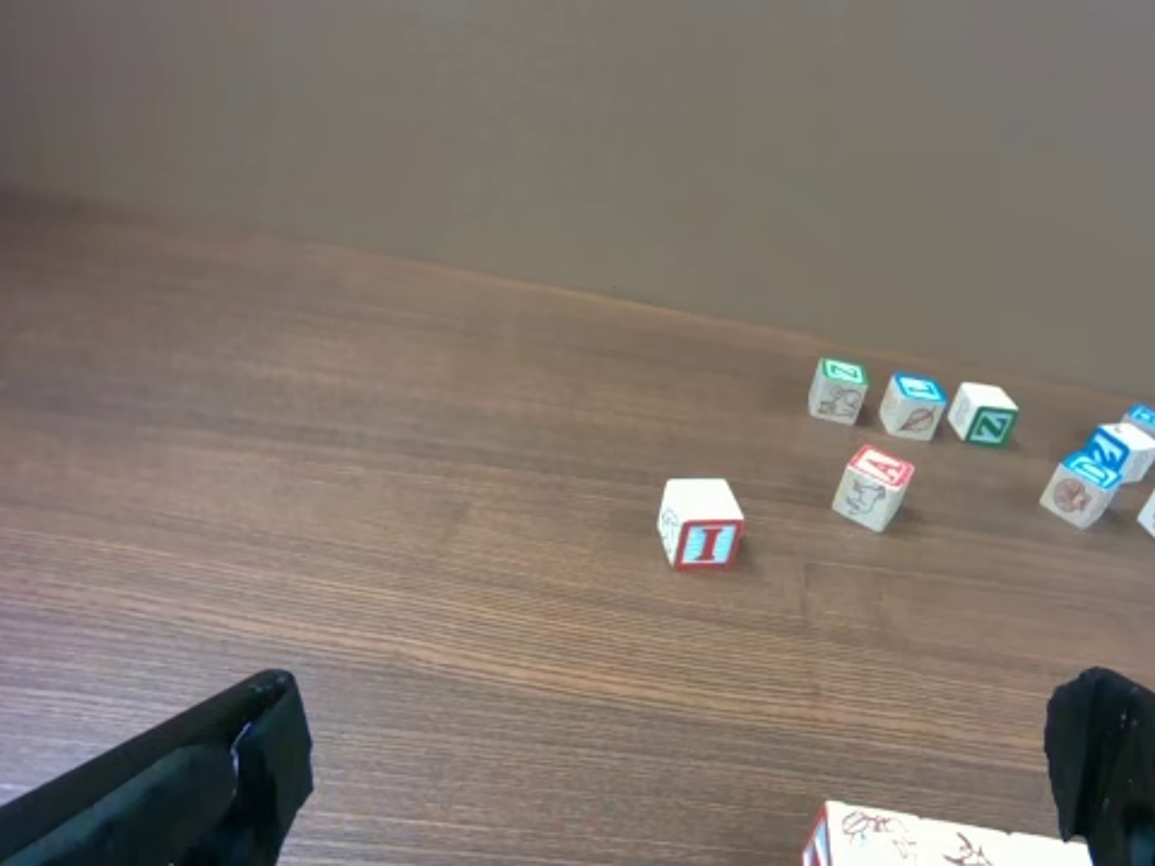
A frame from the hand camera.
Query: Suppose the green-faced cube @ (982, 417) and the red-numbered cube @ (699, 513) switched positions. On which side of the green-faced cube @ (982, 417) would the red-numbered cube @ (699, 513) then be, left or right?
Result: Right.
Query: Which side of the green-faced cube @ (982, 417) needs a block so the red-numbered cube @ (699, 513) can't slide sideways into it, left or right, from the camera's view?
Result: Left.
